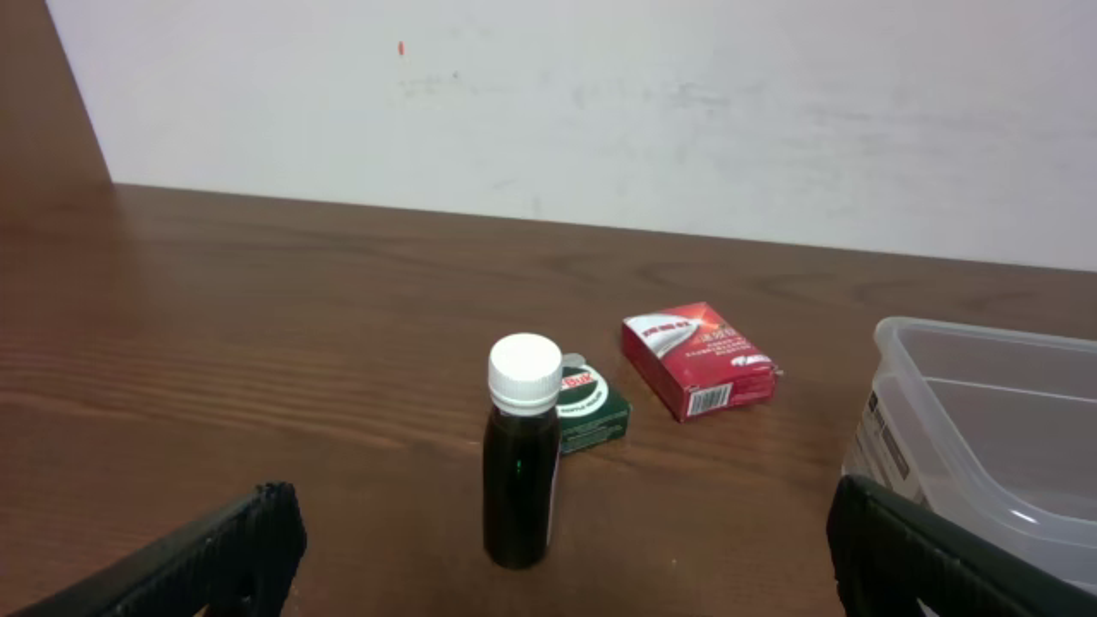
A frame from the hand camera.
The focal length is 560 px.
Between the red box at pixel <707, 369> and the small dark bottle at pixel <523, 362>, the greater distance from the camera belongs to the red box.
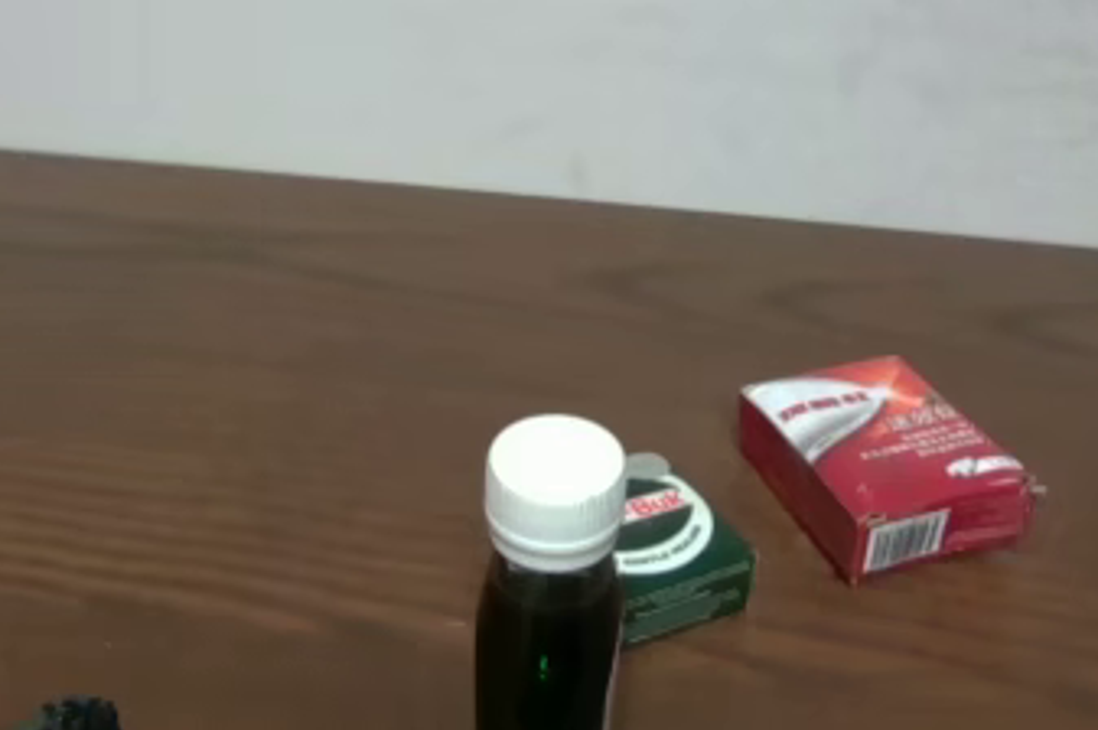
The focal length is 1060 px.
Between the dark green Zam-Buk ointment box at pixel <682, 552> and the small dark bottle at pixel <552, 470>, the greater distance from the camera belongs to the dark green Zam-Buk ointment box.
